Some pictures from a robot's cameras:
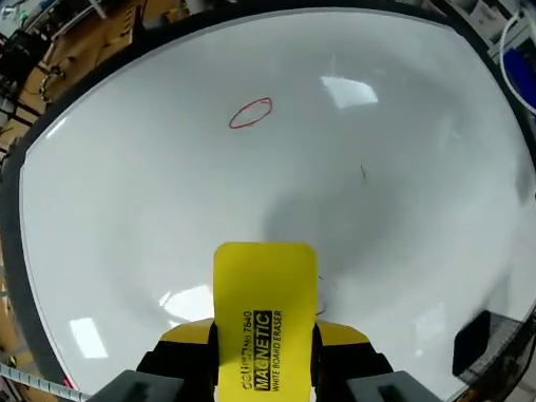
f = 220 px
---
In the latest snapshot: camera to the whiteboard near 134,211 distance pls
roughly 6.9 inches
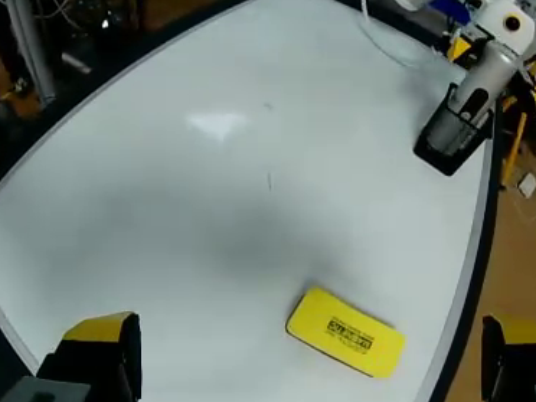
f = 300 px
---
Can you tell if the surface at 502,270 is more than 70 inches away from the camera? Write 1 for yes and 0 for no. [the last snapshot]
0
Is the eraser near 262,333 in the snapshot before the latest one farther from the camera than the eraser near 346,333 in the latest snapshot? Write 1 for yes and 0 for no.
0
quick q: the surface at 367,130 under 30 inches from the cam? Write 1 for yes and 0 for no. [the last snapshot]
1
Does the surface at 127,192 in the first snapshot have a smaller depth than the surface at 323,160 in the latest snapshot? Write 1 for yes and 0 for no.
1
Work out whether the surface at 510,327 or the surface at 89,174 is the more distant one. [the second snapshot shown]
the surface at 89,174
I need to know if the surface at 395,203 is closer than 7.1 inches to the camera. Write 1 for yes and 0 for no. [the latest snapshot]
0
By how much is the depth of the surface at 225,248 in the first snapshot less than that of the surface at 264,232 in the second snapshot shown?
8.9 inches
